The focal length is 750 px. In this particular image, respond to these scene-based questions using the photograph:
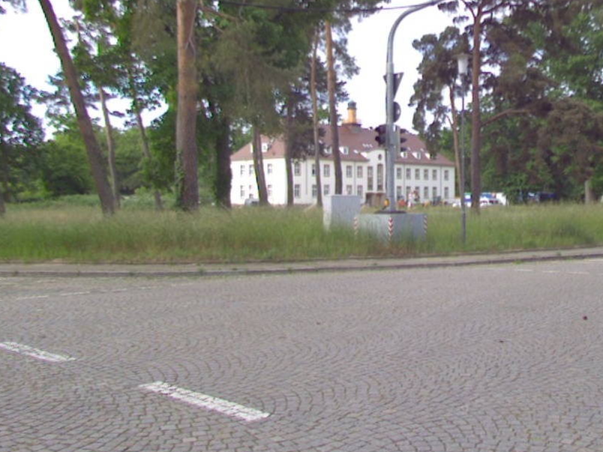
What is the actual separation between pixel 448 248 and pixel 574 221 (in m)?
5.34

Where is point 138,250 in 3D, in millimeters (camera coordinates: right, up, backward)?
(-3943, -563, -19280)

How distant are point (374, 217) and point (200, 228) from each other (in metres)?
5.47

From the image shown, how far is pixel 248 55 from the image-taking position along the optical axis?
1997 centimetres

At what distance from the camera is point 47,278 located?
57.2ft

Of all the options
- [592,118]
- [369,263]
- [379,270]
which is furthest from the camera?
[592,118]

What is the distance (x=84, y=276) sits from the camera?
56.8ft

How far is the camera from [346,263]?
1893cm

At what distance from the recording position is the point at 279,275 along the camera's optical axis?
1727cm

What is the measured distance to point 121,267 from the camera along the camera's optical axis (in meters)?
18.6

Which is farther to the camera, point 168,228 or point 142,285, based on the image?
point 168,228

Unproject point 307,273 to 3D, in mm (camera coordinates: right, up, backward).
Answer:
(187, -1044, -17351)

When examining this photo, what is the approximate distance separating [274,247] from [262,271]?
1.75 m

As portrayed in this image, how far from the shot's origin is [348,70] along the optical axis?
58.2 m

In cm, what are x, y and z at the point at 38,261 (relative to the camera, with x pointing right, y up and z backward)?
(-622, -79, -1916)

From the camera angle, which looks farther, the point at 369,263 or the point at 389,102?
the point at 389,102

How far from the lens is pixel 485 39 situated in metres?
33.3

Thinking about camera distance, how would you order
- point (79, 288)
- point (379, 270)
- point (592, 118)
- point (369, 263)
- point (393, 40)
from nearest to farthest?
point (79, 288) → point (379, 270) → point (369, 263) → point (393, 40) → point (592, 118)

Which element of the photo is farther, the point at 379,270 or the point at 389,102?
the point at 389,102

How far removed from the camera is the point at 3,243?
65.7ft

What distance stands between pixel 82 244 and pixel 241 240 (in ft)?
12.7

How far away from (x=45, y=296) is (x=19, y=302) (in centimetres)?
123

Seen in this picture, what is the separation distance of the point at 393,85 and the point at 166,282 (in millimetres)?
8208
